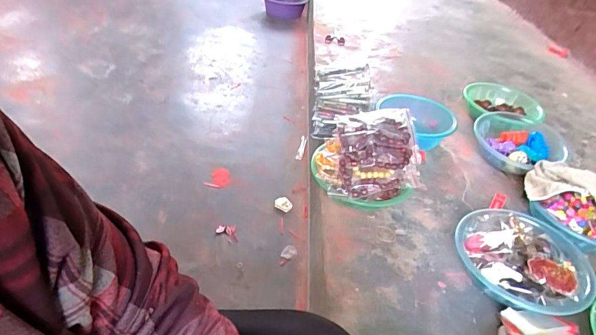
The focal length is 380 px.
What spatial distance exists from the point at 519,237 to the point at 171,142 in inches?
42.59

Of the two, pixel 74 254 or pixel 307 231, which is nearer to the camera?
pixel 74 254

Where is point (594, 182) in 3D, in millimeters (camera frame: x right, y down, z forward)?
(626, 34, 837)

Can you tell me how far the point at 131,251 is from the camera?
0.286 meters

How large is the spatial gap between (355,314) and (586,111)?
4.034 ft

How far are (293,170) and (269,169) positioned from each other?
0.258 feet

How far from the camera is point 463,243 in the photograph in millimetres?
770

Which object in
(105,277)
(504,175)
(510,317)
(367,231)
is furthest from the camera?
(504,175)

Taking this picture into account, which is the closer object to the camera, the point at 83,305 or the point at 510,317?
the point at 83,305

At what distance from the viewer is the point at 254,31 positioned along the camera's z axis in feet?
7.351

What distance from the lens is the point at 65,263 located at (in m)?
0.208

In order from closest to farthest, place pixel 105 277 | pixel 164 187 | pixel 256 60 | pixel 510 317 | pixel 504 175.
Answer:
pixel 105 277 < pixel 510 317 < pixel 504 175 < pixel 164 187 < pixel 256 60

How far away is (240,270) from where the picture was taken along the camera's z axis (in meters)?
0.933

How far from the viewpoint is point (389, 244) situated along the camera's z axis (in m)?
0.809

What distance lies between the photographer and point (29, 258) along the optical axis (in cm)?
18.2

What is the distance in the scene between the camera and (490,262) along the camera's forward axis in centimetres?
71.4

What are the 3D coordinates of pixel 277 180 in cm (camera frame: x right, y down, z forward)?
(-6.6, 4.2, 119.7)

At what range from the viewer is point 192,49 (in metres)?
2.069

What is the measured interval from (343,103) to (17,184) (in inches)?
39.15

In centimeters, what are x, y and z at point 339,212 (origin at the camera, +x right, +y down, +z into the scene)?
(9.4, 10.4, 87.6)

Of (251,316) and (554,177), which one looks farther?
(554,177)

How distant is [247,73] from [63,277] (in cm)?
166.9

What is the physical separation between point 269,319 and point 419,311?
1.353ft
